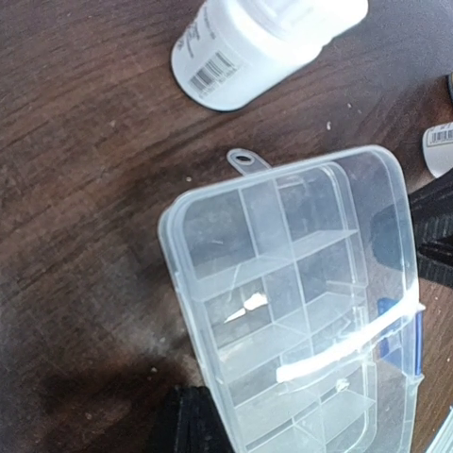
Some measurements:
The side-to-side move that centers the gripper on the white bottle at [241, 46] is 1.2 centimeters to the right.
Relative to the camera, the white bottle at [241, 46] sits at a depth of 6.7 centimeters.
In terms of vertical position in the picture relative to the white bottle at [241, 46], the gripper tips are further down.
